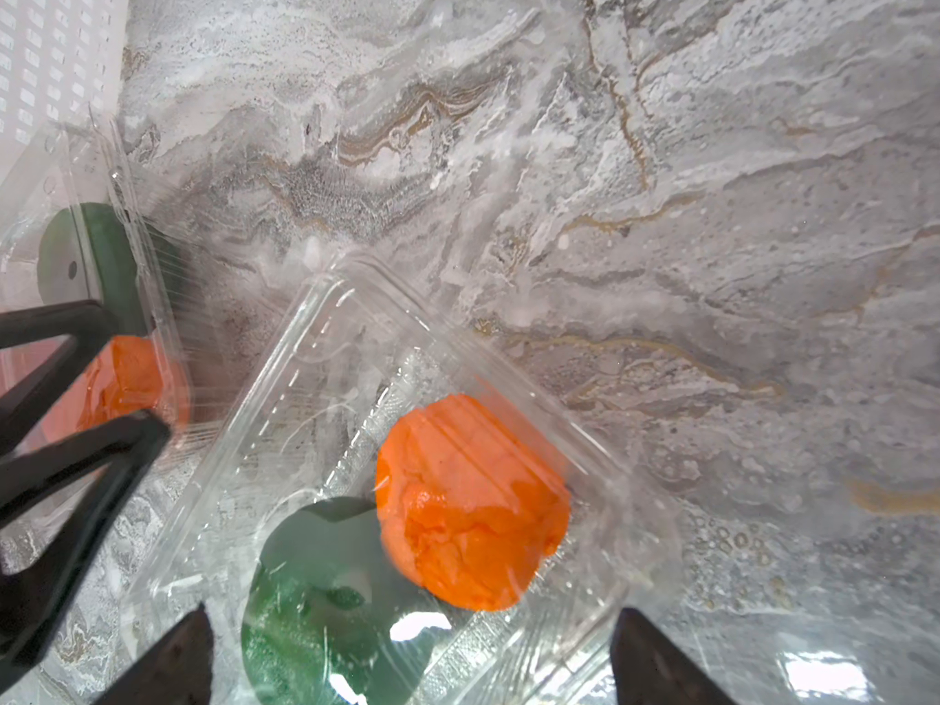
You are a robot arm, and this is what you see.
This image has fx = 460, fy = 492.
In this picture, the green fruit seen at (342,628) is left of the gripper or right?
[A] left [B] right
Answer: [A] left
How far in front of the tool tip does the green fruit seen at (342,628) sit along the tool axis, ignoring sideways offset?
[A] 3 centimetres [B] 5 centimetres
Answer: [A] 3 centimetres
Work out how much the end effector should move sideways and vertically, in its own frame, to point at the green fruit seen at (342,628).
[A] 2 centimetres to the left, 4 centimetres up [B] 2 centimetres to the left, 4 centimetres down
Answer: [B] 2 centimetres to the left, 4 centimetres down
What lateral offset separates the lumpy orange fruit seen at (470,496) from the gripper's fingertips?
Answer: 2 centimetres to the right.
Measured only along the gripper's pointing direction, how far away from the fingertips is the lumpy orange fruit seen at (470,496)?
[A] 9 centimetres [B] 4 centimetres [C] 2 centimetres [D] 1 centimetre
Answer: [B] 4 centimetres
